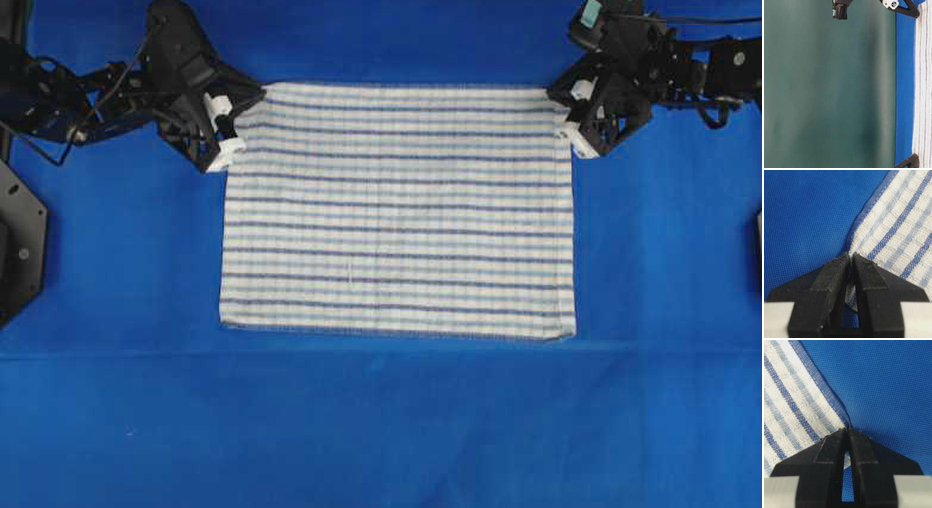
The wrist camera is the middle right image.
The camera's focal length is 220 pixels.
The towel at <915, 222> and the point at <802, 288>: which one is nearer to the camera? point at <802, 288>
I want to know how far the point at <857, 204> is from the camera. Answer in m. 0.16
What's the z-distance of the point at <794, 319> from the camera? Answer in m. 0.07
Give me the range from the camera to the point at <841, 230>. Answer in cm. 16
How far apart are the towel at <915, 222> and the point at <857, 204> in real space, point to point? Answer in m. 0.04
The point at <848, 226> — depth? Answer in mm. 156
